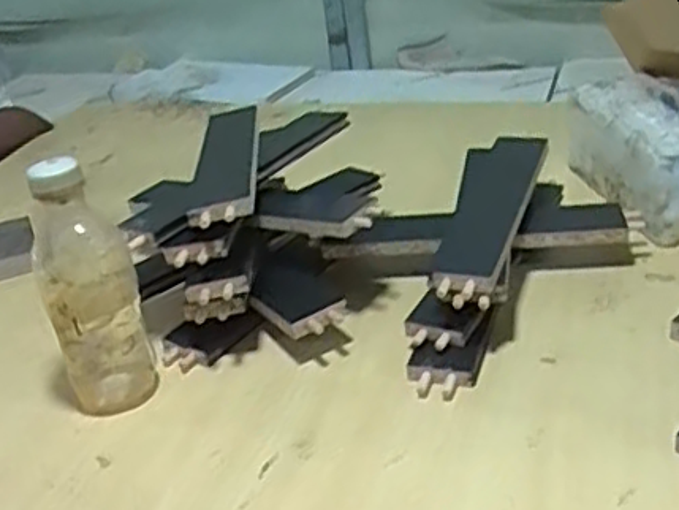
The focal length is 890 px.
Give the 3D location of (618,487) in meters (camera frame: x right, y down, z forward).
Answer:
(0.190, 0.158, 0.602)

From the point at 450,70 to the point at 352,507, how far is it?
964 millimetres

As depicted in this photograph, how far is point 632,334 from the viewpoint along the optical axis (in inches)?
29.29

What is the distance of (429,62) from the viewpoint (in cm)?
144.4

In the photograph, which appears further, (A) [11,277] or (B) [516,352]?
(A) [11,277]

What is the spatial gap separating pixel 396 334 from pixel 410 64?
0.835 m

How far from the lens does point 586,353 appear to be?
0.729 m

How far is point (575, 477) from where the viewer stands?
0.614 meters

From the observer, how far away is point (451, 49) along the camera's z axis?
145.6 centimetres

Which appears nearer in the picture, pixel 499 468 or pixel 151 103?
pixel 499 468

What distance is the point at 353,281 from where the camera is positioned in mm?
887

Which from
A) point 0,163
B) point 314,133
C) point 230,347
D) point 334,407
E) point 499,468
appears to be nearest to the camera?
point 499,468

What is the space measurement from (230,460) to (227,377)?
11.4 centimetres

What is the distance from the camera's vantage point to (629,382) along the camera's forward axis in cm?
68.8

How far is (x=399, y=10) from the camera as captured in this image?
1602 mm

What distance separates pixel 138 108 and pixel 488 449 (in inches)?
39.46

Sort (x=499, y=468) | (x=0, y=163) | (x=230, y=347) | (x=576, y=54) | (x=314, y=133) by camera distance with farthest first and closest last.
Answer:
(x=576, y=54)
(x=0, y=163)
(x=314, y=133)
(x=230, y=347)
(x=499, y=468)

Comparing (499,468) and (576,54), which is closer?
(499,468)

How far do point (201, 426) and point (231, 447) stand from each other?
0.040m

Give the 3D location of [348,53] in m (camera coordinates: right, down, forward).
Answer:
(0.016, -0.347, 1.523)

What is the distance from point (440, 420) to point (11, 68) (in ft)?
4.626

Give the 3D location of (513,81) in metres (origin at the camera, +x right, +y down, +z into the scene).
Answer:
(0.268, -0.266, 1.360)

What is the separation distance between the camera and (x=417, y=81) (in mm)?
1443
